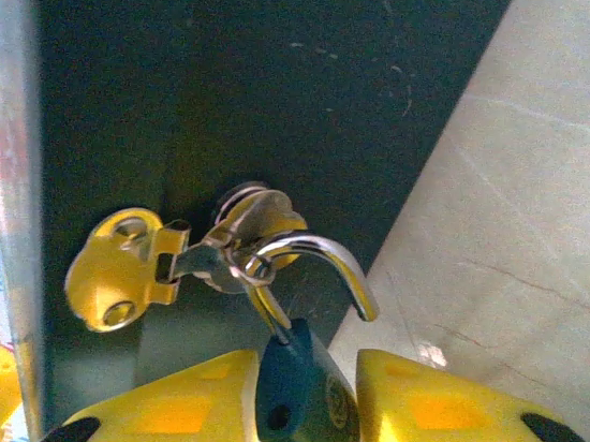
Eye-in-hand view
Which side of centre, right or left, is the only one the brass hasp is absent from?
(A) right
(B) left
(A)
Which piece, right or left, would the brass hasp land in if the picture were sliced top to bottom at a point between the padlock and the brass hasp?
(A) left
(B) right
(A)
